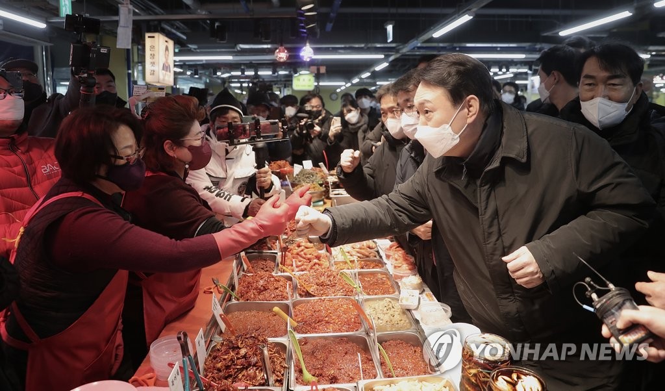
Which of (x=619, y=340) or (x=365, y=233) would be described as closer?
(x=619, y=340)

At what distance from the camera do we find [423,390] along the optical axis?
1801mm

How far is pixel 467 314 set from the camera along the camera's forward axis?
2982mm

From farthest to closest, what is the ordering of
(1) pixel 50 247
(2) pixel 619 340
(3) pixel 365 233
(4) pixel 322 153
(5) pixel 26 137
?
(4) pixel 322 153, (5) pixel 26 137, (3) pixel 365 233, (1) pixel 50 247, (2) pixel 619 340

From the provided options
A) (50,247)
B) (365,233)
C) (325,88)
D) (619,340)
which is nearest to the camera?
(619,340)

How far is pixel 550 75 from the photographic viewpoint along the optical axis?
3885 mm

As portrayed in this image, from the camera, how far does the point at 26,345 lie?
182 centimetres

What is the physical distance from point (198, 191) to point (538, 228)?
8.28ft

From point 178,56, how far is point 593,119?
51.5ft

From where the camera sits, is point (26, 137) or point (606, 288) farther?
point (26, 137)

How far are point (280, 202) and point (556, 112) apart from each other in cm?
298

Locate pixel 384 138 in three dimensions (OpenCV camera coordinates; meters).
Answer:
(0.51, -0.56, 4.06)

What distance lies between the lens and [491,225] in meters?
1.79

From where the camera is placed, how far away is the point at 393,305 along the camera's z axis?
260 centimetres

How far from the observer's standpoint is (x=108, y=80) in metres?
4.73

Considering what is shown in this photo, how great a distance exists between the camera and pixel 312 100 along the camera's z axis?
7.91 m

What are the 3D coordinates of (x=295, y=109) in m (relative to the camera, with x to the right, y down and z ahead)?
(-0.79, -1.84, 8.86)

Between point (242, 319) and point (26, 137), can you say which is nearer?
point (242, 319)

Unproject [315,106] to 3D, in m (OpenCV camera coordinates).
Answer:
(-0.33, -1.68, 7.83)

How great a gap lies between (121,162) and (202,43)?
612 inches

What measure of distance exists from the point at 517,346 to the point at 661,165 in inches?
59.3

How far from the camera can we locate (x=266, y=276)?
3033mm

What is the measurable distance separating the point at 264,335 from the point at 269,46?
50.7ft
